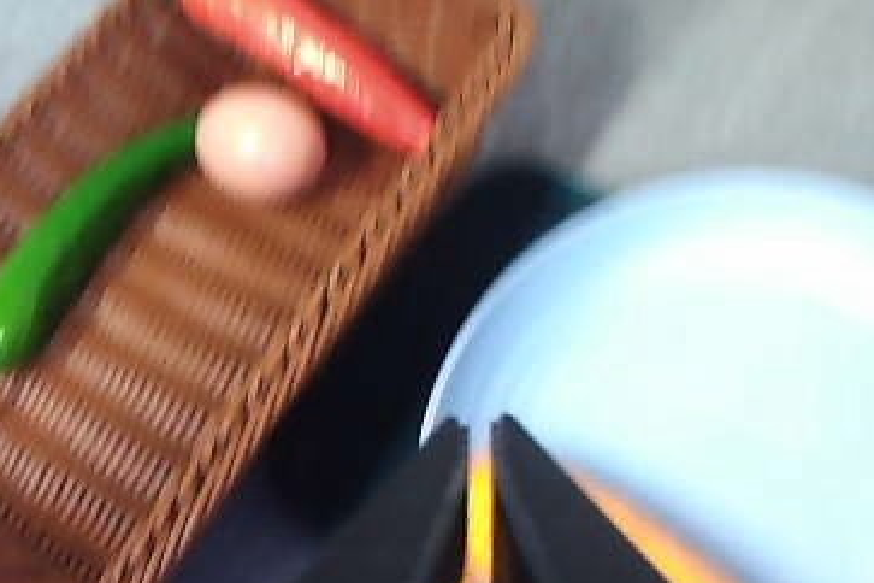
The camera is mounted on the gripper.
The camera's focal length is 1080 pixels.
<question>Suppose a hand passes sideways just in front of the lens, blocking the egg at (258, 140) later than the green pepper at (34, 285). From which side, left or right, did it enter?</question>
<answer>Left</answer>
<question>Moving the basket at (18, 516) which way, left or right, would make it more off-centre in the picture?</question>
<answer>Left</answer>
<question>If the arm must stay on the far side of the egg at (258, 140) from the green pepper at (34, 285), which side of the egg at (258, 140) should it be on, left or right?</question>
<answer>Right</answer>
